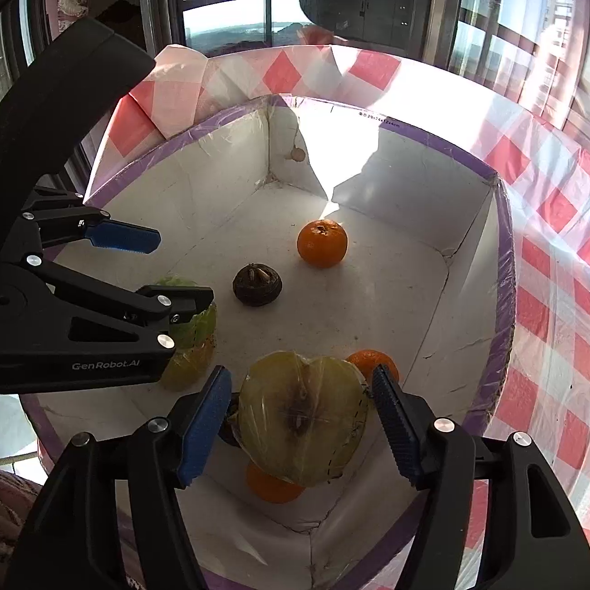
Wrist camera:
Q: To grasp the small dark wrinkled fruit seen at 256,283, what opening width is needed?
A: I'd estimate 0.038 m.
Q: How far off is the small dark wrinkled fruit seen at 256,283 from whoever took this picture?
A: Approximately 0.224 m.
